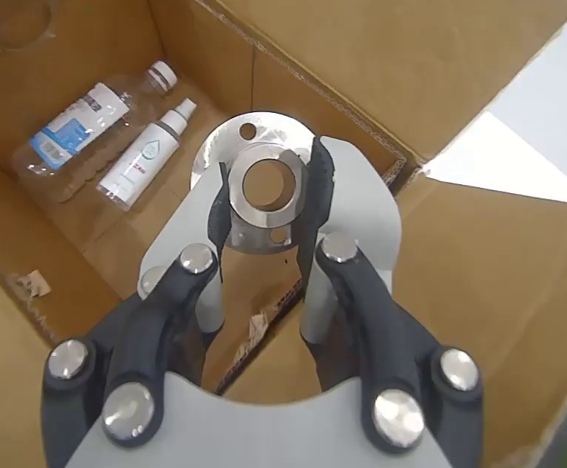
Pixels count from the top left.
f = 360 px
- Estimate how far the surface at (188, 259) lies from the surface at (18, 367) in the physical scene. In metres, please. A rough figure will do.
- 0.17 metres.
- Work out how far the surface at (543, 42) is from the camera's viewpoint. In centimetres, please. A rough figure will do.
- 17 centimetres.
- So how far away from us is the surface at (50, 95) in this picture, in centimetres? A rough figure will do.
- 31 centimetres.
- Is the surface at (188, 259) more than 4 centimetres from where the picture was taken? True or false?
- True.
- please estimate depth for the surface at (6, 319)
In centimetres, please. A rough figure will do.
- 20 centimetres.
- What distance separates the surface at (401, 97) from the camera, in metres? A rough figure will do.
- 0.22 metres.
